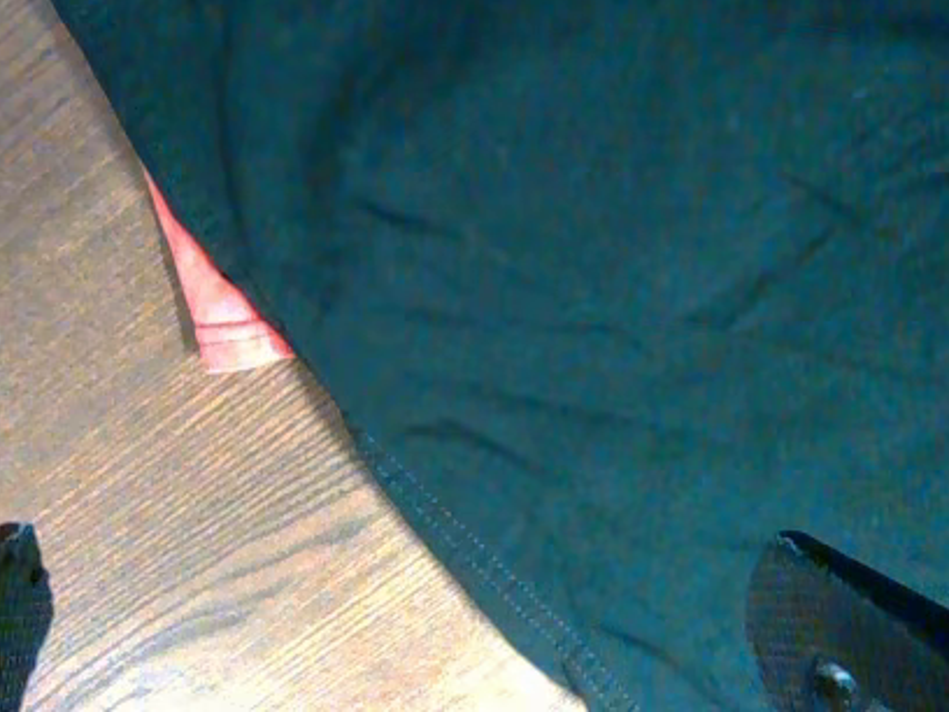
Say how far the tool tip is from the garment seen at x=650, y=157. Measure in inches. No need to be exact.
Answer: 7 inches
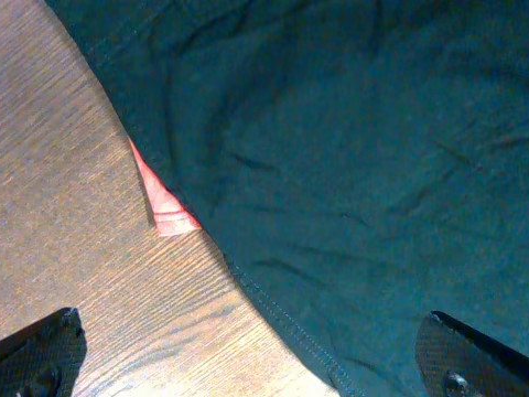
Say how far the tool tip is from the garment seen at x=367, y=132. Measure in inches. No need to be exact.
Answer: 7 inches
